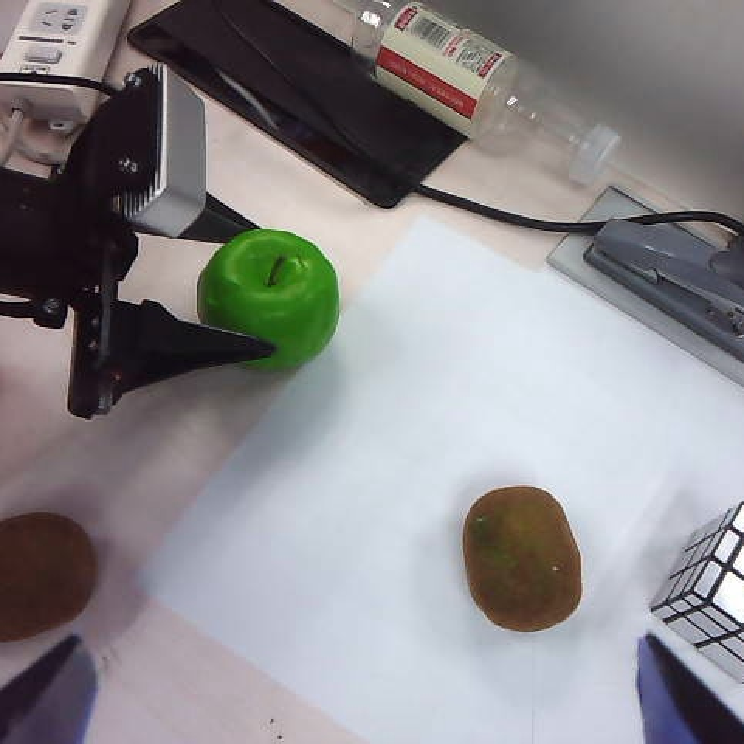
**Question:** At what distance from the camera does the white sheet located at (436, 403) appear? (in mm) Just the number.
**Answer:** 434

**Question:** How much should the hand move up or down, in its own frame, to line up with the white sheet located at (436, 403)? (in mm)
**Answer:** 163 down

